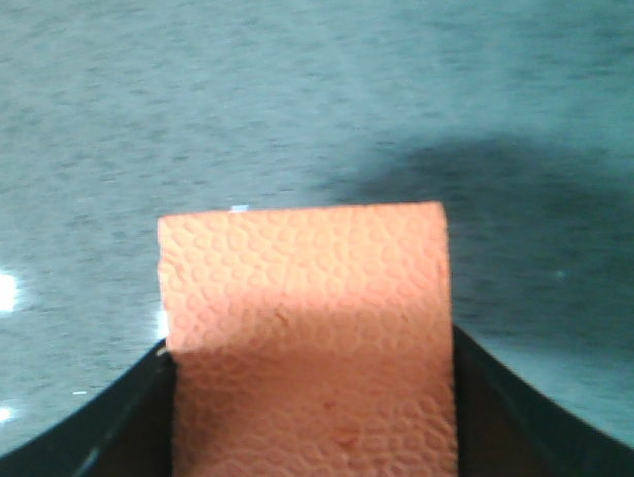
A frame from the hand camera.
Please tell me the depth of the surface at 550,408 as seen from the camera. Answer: ~7.7 centimeters.
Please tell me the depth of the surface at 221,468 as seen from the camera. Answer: ~7.6 centimeters.
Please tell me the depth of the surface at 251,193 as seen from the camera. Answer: ~22.3 centimeters.
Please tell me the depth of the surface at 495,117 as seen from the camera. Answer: ~19.8 centimeters.
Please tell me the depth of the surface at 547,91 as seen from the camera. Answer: ~19.4 centimeters.
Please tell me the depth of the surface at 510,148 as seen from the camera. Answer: ~19.7 centimeters.
